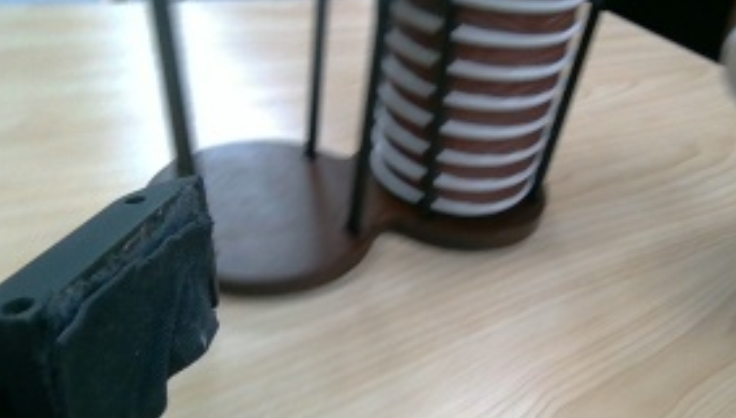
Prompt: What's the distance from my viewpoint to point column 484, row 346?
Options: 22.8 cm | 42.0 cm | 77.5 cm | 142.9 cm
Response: 22.8 cm

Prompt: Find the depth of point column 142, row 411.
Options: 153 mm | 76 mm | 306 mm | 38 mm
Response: 76 mm

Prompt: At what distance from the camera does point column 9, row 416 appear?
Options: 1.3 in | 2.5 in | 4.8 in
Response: 2.5 in

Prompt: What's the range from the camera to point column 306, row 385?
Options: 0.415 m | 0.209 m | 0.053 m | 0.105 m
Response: 0.209 m

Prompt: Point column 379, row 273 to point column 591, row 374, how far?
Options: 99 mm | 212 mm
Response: 99 mm

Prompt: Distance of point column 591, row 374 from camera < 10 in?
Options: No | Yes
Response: Yes

